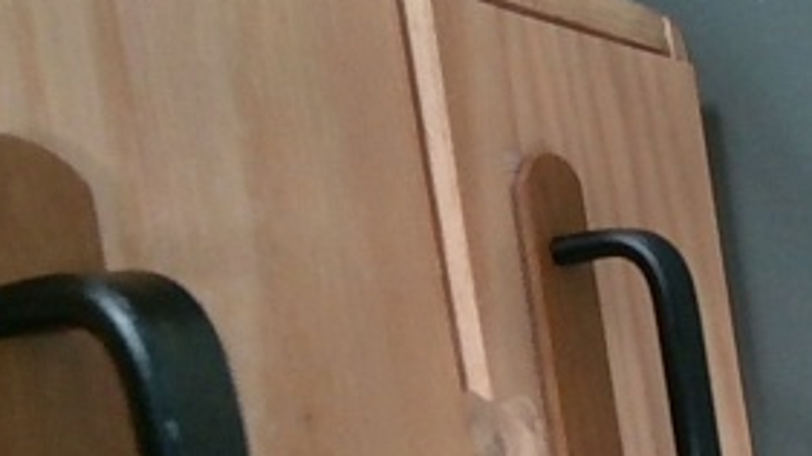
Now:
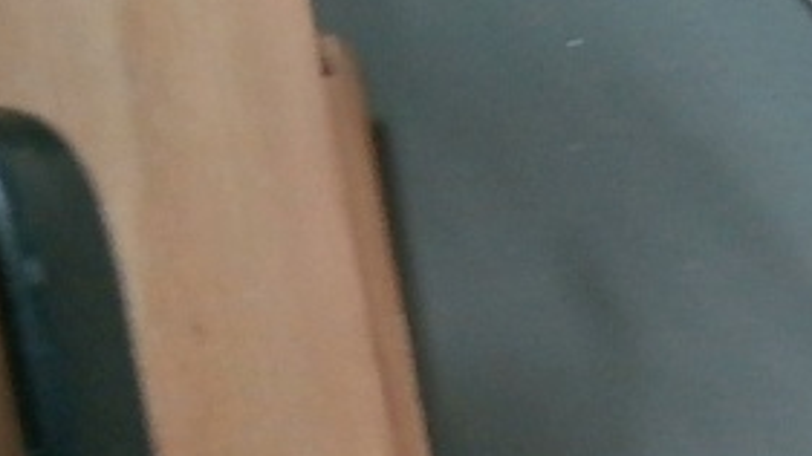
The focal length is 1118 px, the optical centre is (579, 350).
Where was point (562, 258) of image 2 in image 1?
out of view
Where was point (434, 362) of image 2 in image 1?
[764, 359]
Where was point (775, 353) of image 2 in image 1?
out of view
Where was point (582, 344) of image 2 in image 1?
out of view
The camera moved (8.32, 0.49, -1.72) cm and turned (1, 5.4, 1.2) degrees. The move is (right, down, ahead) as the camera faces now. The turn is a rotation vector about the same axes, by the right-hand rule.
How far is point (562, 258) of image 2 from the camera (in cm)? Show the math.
Match in image 1: out of view, so can't triangulate
Depth ~ 39.6 cm
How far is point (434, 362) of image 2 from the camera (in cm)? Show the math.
Match in image 1: (764, 359)
Lens distortion: small
Corrected for the turn = (764, 359) rotated by (-1, -5.4, -1.2) degrees = (657, 376)
Shift in x = 657 - 434 = 223 px
Pixels from centre = 657 - 579 = 78 px
Depth = (focal length * move right - pixels from centre * move ahead) / shift = (1118 * 8.32 - 78 * (-1.72)) / 223 = (9301.76 - (-134.16)) / 223 = 9435.92 / 223 = 42.3 cm
